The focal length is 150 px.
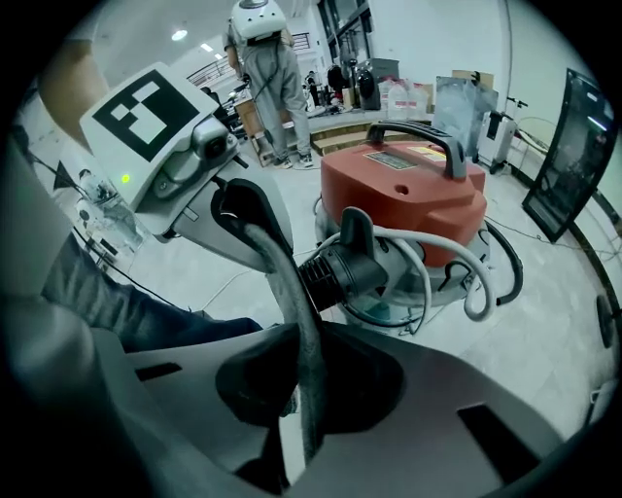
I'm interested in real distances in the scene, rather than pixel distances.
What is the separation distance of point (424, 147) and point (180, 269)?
135.0 cm

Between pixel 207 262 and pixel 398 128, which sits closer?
pixel 398 128

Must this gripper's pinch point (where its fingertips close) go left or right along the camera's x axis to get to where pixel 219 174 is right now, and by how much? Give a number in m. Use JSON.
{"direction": "left", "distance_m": 0.074}

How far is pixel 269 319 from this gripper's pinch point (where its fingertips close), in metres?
0.503

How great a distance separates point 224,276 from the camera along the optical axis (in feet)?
2.300

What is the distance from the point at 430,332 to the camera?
370mm

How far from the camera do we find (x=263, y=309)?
557 mm

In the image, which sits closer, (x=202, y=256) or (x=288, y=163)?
(x=202, y=256)

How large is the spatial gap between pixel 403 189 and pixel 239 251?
153 mm

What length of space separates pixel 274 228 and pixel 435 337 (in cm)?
57.9

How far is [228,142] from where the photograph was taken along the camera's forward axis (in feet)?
0.307

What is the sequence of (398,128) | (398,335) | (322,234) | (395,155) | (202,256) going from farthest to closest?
(202,256) > (398,335) > (322,234) > (395,155) > (398,128)

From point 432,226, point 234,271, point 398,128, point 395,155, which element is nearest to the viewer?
point 432,226

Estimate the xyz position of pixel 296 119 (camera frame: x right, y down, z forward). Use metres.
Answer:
(-0.150, -1.160, 1.038)

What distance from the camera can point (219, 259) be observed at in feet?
2.584

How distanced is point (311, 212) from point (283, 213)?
733 millimetres

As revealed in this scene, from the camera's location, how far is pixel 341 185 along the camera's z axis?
5.73 inches

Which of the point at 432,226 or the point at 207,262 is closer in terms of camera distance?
the point at 432,226

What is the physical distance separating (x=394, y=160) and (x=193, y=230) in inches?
8.53

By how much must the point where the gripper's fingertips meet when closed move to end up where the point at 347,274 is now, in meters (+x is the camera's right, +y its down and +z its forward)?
(0.036, -0.032, 0.016)

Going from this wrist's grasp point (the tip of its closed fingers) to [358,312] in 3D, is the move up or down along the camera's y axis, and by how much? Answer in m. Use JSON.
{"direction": "down", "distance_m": 0.109}

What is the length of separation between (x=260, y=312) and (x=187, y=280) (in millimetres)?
626

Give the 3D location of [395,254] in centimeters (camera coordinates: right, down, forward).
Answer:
(7.4, 0.4, 12.4)

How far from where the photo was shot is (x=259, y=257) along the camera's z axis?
12.9 cm

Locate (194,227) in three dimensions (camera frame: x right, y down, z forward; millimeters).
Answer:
(-92, -18, 95)

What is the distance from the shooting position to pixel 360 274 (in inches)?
4.83

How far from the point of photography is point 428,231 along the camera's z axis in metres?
0.109
